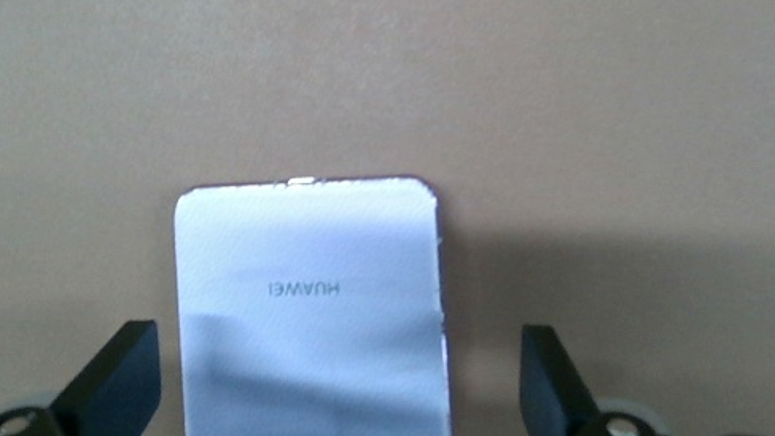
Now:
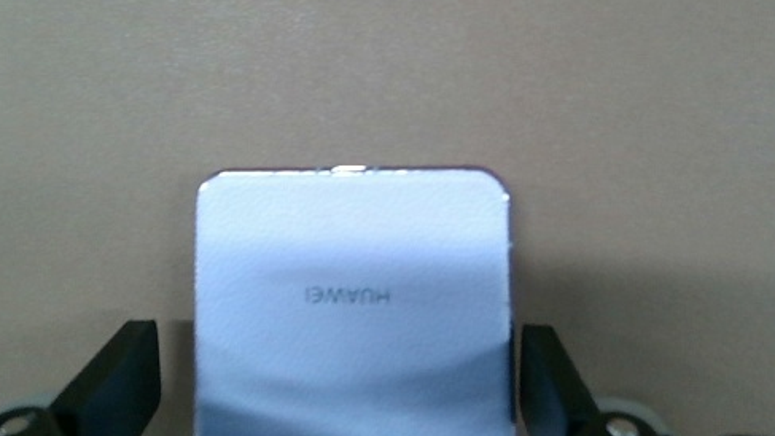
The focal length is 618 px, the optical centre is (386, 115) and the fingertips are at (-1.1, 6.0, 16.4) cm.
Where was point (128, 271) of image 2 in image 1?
[121, 272]
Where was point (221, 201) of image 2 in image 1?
[194, 214]
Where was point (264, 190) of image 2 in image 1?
[230, 203]
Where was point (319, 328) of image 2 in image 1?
[281, 316]
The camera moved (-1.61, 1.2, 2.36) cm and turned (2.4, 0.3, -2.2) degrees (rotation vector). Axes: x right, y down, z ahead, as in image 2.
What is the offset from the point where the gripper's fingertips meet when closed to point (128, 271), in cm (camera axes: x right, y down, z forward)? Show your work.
In image 1: (121, 272)
Lens distortion: small
With the camera's turn undone = (121, 272) rotated by (-2.4, -0.3, 2.2) degrees = (108, 290)
Shift in x = 108 − 128 = -20 px
Pixels from centre = 108 − 386 = -278 px
Depth = (focal length × move right − pixels from centre × move ahead) / shift = (618 × (-1.61) − (-278) × 2.36) / (-20) = (-994.98 − (-656.08)) / (-20) = -338.9 / (-20) = 16.9 cm
Right of the camera = (x − centre x) × depth / focal length = (128 − 386) × 16.9 / 618 = -7.1 cm
Down from the camera = (y − centre y) × depth / focal length = (271 − 115) × 16.9 / 618 = 4.3 cm
From the fingertips = (right, down, depth) − fingertips = (-7.1, 4.3, 16.9) − (-1.1, 6.0, 16.4) = (-6.0, -1.7, 0.5) cm
Between the fingers? no
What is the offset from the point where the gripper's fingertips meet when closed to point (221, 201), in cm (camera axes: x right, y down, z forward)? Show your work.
In image 1: (194, 214)
Lens distortion: small
With the camera's turn undone = (194, 214) rotated by (-2.4, -0.3, 2.2) degrees = (185, 233)
Shift in x = 185 − 221 = -36 px
Pixels from centre = 185 − 386 = -201 px
Depth = (focal length × move right − pixels from centre × move ahead) / shift = (618 × (-1.61) − (-201) × 2.36) / (-36) = (-994.98 − (-474.36)) / (-36) = -520.62 / (-36) = 14.5 cm
Right of the camera = (x − centre x) × depth / focal length = (221 − 386) × 14.5 / 618 = -3.9 cm
Down from the camera = (y − centre y) × depth / focal length = (201 − 115) × 14.5 / 618 = 2.0 cm
From the fingertips = (right, down, depth) − fingertips = (-3.9, 2.0, 14.5) − (-1.1, 6.0, 16.4) = (-2.8, -4.0, -1.9) cm
Between the fingers? no
